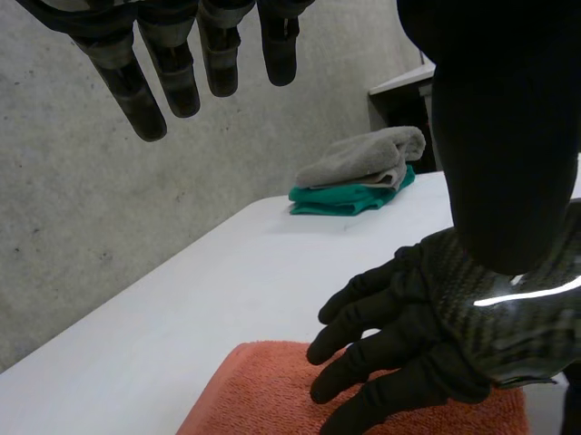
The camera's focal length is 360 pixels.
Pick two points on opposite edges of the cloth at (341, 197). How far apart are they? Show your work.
True size: about 23.1 cm
Endpoints: (293, 207), (407, 185)
Size in the image = sqrt((407 - 293)^2 + (207 - 185)^2) = 116 px
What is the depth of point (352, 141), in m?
0.71
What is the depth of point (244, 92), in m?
1.00
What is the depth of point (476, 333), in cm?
15.0
